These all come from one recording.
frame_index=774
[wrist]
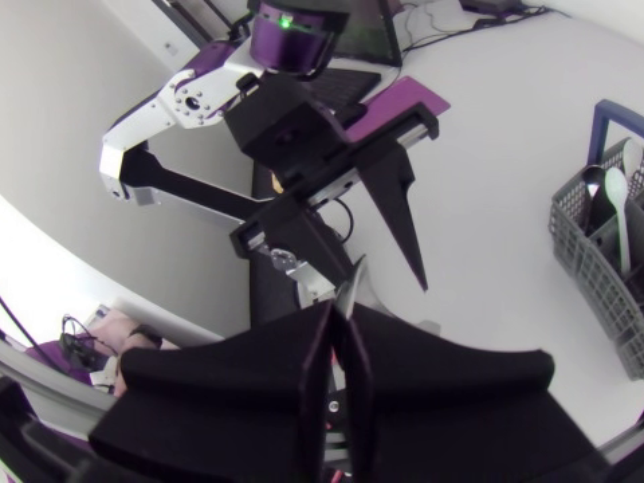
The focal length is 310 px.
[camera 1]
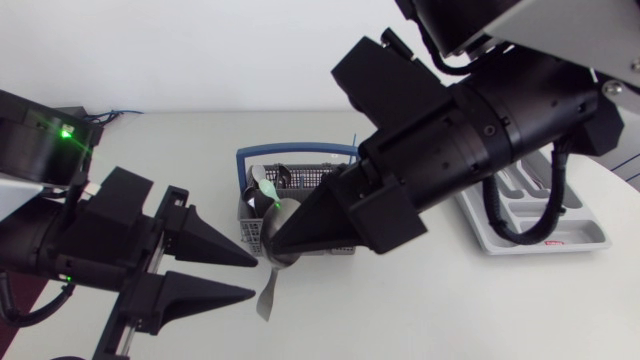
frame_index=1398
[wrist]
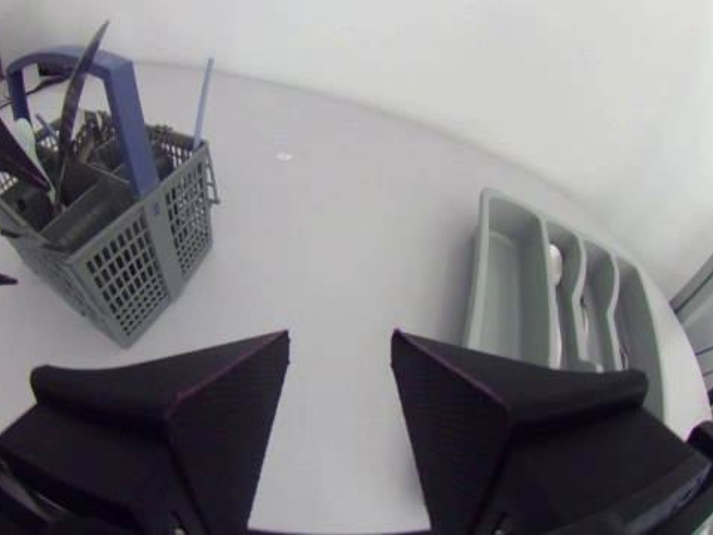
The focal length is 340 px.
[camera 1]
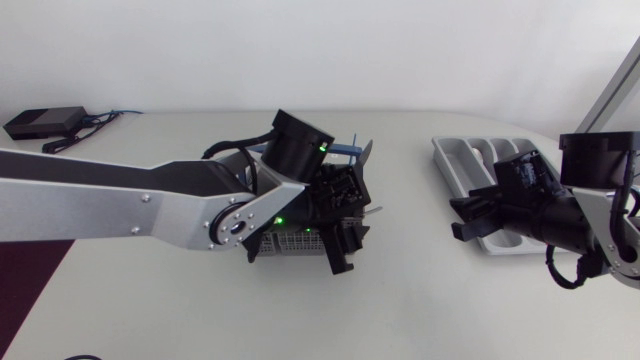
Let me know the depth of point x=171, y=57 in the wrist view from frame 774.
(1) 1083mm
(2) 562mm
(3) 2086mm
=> 3
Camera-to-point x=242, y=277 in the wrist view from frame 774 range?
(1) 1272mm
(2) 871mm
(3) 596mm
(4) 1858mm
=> 4
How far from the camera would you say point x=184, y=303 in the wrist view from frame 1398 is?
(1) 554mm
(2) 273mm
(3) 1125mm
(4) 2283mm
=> 2
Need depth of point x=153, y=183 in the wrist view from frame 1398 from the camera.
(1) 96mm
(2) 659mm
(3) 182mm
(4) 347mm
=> 3
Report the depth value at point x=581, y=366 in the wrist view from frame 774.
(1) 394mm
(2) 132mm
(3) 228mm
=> 3
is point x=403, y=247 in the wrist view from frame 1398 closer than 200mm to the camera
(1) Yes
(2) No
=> 2
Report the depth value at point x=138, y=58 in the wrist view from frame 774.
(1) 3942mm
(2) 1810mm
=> 2
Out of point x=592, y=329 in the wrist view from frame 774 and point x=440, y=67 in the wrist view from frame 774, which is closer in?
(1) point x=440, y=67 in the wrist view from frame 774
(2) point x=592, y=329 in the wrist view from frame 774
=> 2
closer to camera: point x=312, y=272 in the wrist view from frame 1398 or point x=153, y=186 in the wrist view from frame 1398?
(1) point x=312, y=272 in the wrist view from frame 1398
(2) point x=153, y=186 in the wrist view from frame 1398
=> 2
